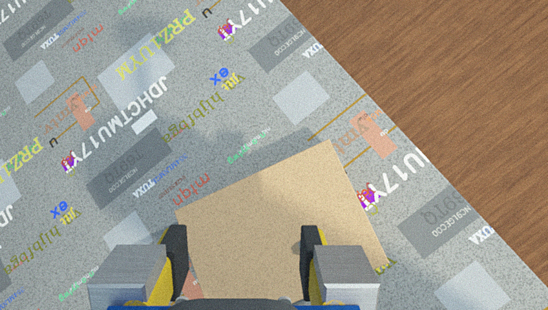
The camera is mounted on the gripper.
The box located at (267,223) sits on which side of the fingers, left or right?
Going by the photo, right.

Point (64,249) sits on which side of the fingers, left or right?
Going by the photo, left.

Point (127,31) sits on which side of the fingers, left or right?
Going by the photo, left.

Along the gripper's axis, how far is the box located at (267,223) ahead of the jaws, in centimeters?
About 13.4 cm along the axis.

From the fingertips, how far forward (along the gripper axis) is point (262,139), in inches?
9.1 in in the pointing direction.

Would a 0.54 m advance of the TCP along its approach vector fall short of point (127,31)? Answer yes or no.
No.

